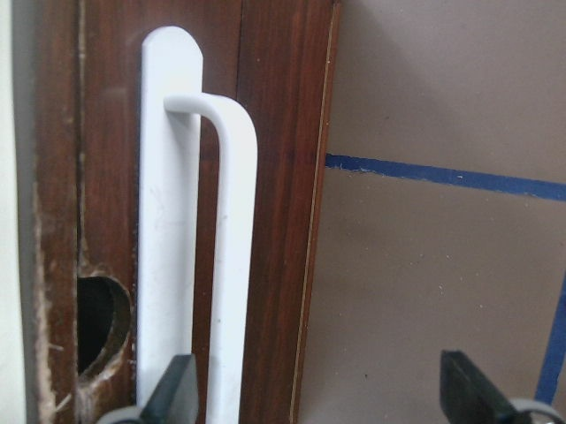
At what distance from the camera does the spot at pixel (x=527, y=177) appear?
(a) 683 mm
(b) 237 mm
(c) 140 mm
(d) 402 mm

(b) 237 mm

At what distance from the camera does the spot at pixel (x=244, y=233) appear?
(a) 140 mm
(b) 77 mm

(a) 140 mm

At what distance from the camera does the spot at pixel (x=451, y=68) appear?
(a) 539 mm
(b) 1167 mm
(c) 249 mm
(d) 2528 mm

(c) 249 mm

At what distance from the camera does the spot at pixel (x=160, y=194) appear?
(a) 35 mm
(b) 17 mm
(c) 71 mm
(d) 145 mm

(d) 145 mm

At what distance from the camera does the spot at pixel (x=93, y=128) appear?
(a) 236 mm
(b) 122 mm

(b) 122 mm

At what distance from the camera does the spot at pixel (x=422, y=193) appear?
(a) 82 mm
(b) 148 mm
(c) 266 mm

(c) 266 mm

